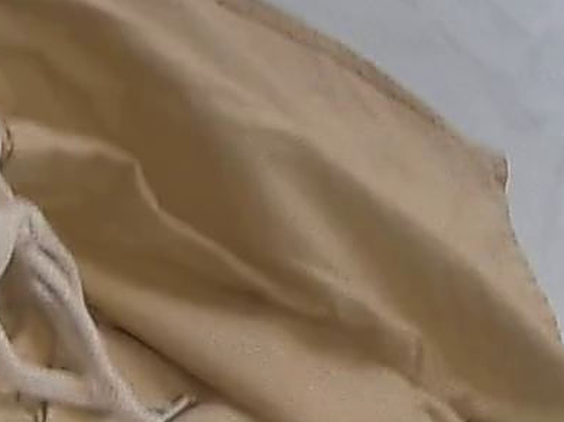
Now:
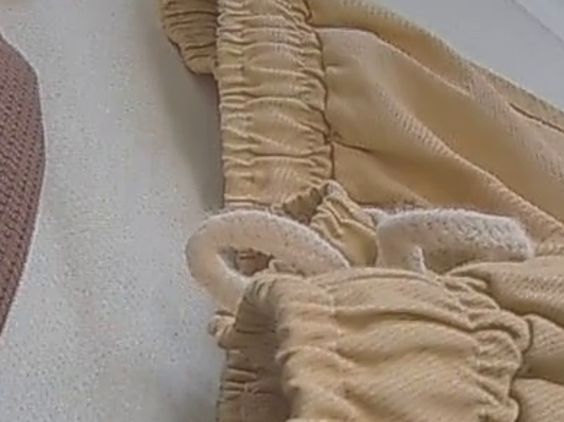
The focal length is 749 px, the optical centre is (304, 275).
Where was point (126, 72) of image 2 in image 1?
out of view
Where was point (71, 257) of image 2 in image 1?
out of view
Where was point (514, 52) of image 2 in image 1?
out of view
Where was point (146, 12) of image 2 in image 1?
out of view
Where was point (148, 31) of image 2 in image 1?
out of view
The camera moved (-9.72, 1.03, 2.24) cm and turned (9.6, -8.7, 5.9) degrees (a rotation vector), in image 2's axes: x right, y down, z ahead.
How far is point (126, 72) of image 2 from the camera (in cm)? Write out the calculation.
Match in image 1: out of view, so can't triangulate
Depth ≈ 20.5 cm
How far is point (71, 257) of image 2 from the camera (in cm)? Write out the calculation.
Match in image 1: out of view, so can't triangulate
Depth ≈ 16.0 cm
